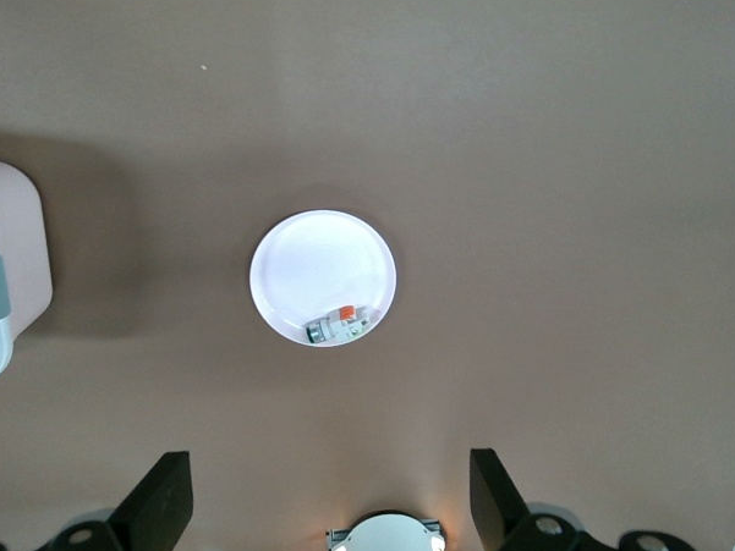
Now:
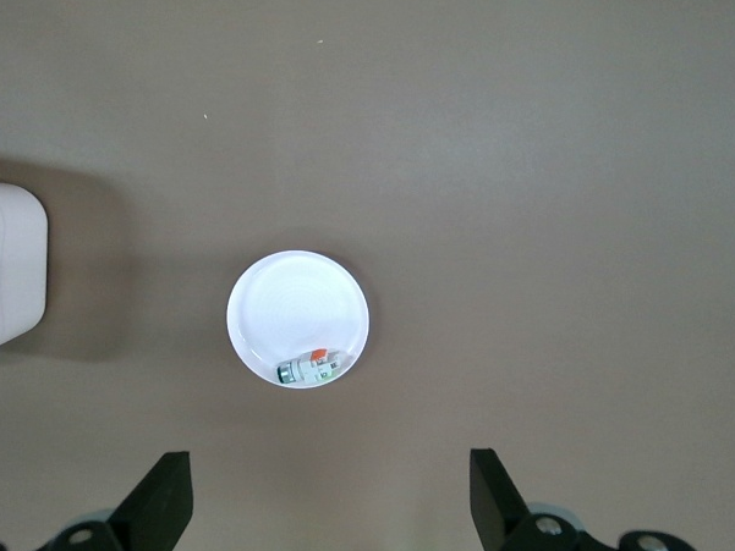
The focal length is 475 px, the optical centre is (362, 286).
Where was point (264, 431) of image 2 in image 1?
[296, 388]
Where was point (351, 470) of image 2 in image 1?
[382, 415]
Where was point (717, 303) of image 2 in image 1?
[730, 231]
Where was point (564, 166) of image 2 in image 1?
[591, 102]
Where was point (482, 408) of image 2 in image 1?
[506, 347]
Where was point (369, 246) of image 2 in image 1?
[392, 198]
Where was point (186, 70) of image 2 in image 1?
[175, 11]
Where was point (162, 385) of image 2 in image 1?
[187, 354]
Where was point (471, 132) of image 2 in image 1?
[496, 69]
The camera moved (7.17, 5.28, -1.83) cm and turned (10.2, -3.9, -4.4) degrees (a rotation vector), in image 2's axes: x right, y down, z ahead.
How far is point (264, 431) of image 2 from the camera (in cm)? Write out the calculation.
Match in image 1: (296, 388)
Lens distortion: small
With the camera's turn undone = (296, 388) rotated by (-10.2, 3.9, 4.4) degrees = (315, 475)
Parallax in x = 315 - 264 = 51 px
Pixels from centre = 315 - 362 = -47 px
Depth = (focal length * move right - pixels from centre * move ahead) / parallax = (475 * 7.17 - (-47) * (-1.83)) / 51 = (3405.75 - 86.01) / 51 = 3319.74 / 51 = 65.1 cm
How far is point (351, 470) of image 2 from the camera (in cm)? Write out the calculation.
Match in image 1: (382, 415)
Lens distortion: small
With the camera's turn undone = (382, 415) rotated by (-10.2, 3.9, 4.4) degrees = (403, 515)
Parallax in x = 403 - 351 = 52 px
Pixels from centre = 403 - 362 = 41 px
Depth = (focal length * move right - pixels from centre * move ahead) / parallax = (475 * 7.17 - 41 * (-1.83)) / 52 = (3405.75 - (-75.03)) / 52 = 3480.78 / 52 = 66.9 cm
